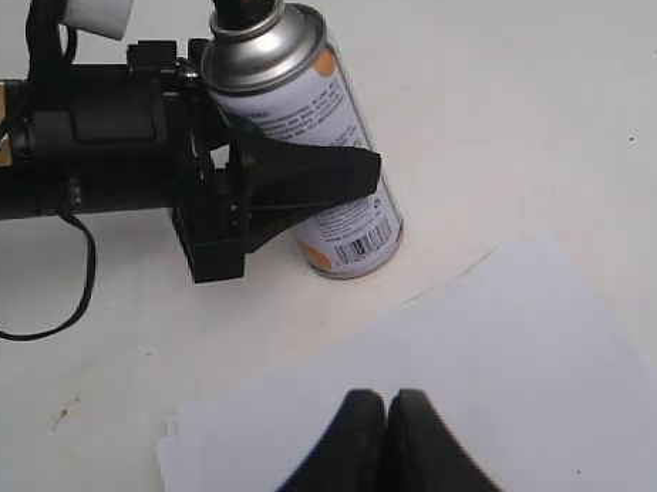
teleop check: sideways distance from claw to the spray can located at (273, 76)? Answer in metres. 0.039 m left
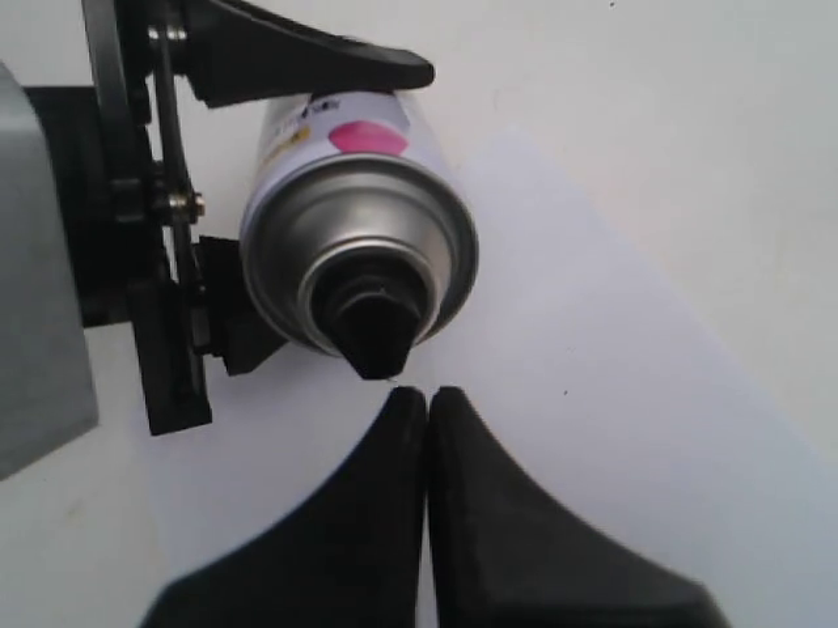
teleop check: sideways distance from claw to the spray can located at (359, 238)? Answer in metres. 0.014 m left
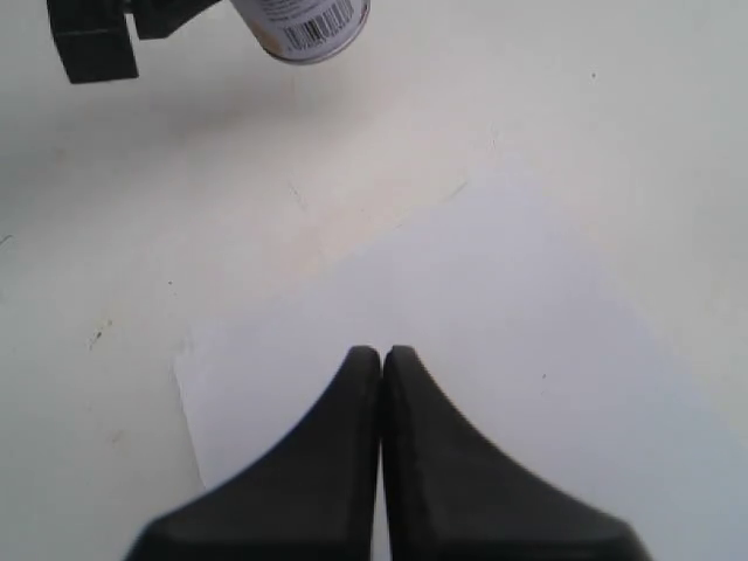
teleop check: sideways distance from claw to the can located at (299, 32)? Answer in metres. 0.033 m left
